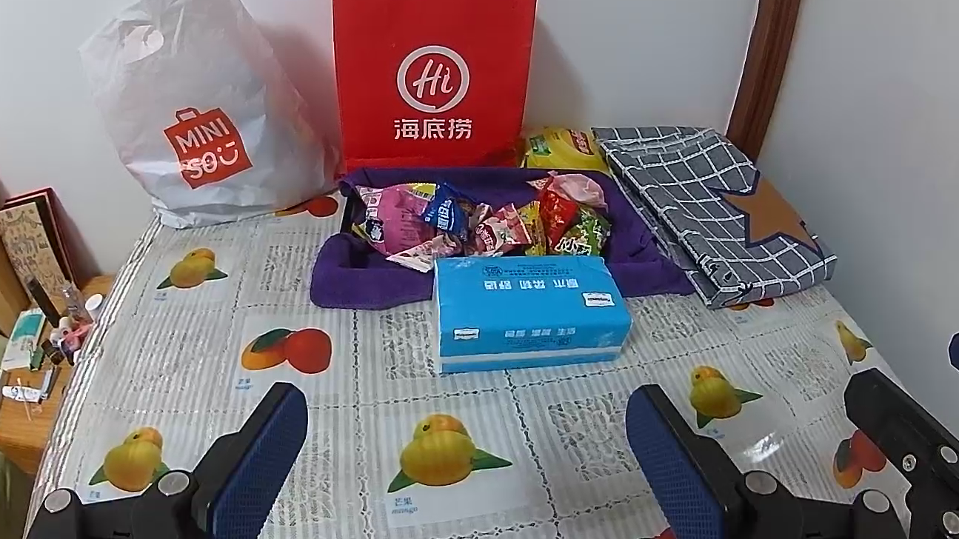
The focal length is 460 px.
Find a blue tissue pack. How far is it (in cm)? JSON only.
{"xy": [505, 312], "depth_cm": 34.6}
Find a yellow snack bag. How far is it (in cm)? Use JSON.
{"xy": [558, 147], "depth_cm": 62.2}
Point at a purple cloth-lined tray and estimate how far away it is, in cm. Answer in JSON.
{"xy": [353, 278], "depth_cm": 40.5}
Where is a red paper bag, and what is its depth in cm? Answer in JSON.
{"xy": [431, 54], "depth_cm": 48.1}
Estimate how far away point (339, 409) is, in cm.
33.4
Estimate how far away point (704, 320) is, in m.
0.43
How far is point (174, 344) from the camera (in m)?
0.36
